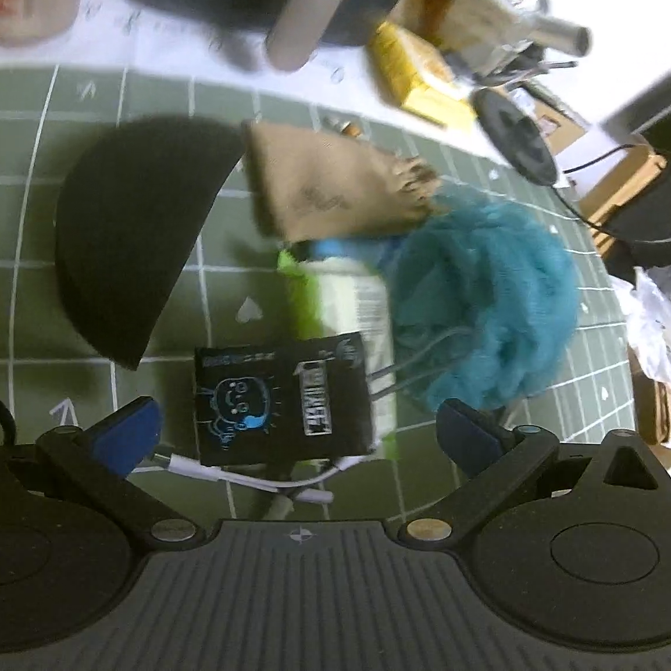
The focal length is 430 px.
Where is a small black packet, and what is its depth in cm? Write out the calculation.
Position in the image: (286, 398)
Endpoints: (194, 410), (369, 393)
Apparent span = sqrt((369 - 194)**2 + (410 - 393)**2) = 176 px
Physical span ~ 7.2 cm
Depth = focal length * physical span / apparent span = 430 * 7.2 / 176 = 17.6 cm
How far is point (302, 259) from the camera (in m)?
0.240
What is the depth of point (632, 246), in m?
0.598
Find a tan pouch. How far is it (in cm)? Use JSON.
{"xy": [327, 188], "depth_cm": 25.4}
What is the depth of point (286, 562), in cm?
5.3
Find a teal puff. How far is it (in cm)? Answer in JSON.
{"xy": [484, 299], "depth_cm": 18.9}
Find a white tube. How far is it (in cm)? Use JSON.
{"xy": [355, 304], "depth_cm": 21.3}
